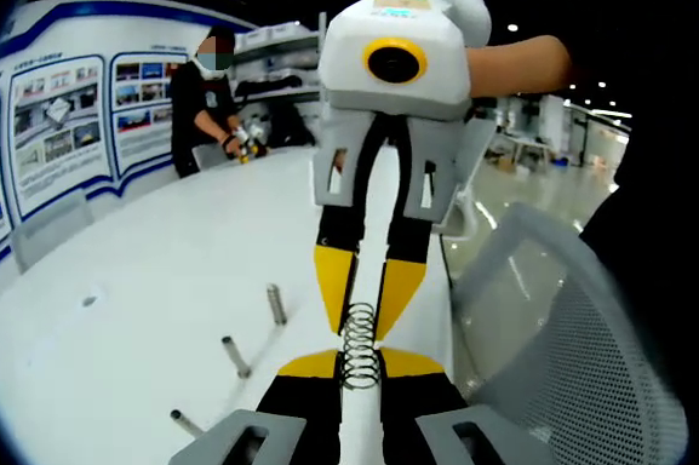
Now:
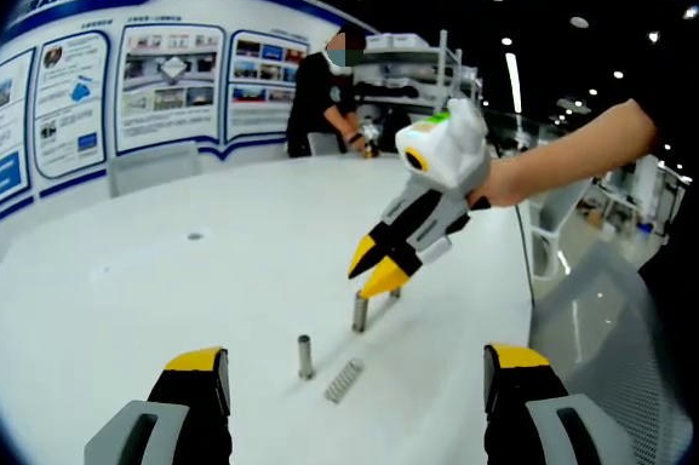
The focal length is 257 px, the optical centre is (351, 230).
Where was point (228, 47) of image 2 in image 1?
[108, 75]
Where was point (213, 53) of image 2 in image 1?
[94, 85]
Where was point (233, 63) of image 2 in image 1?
[114, 91]
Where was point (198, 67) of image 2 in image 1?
[81, 103]
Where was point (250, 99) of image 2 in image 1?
[135, 126]
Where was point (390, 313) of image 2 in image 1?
[281, 344]
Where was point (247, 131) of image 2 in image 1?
[138, 159]
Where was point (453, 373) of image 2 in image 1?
[368, 401]
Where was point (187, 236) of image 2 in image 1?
[82, 303]
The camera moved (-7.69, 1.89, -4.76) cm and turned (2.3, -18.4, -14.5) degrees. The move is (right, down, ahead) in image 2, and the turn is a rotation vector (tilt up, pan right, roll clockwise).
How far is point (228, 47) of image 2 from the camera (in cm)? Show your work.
In image 1: (108, 75)
Lens distortion: too large to triangulate
Estimated depth ≈ 165.2 cm
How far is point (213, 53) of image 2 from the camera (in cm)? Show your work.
In image 1: (94, 85)
Lens distortion: too large to triangulate
Estimated depth ≈ 158.1 cm
